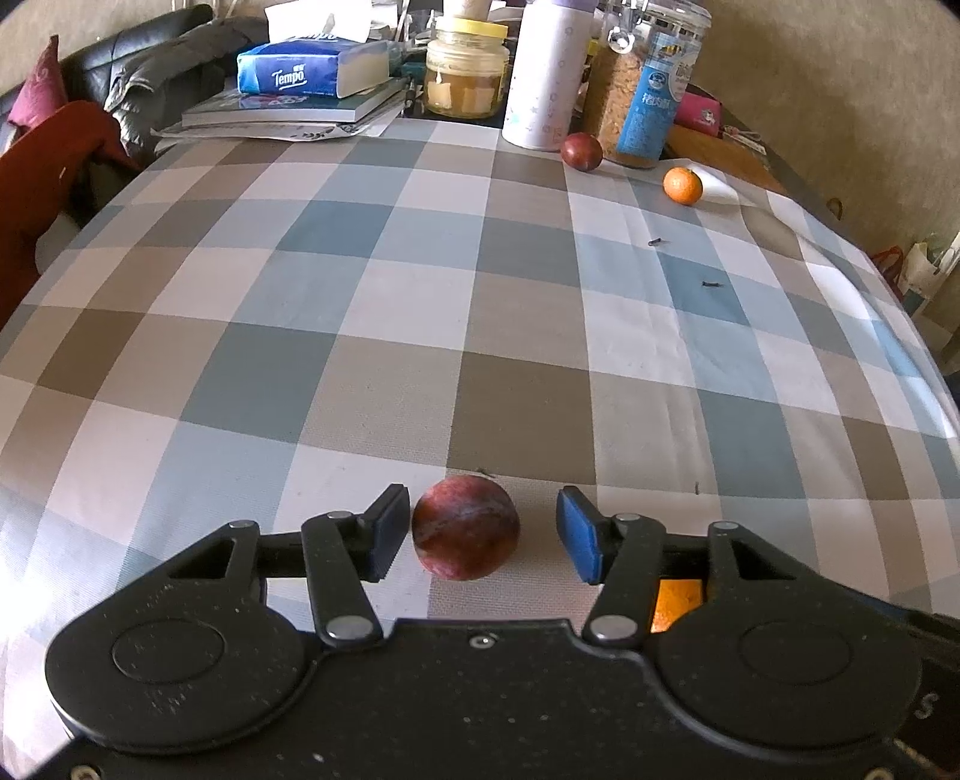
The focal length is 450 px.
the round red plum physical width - 3.5 cm
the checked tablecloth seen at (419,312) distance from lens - 23.2 cm
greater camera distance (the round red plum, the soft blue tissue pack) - the soft blue tissue pack
